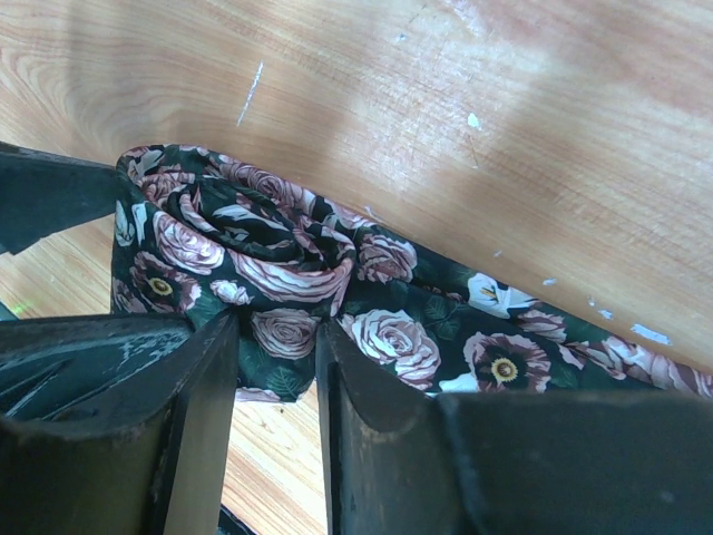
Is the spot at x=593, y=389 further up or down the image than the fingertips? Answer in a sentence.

The spot at x=593, y=389 is further down in the image.

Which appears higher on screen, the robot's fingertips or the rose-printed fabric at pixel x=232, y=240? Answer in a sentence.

The rose-printed fabric at pixel x=232, y=240 is higher in the image.

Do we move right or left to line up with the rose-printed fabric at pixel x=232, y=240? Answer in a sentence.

The answer is left.

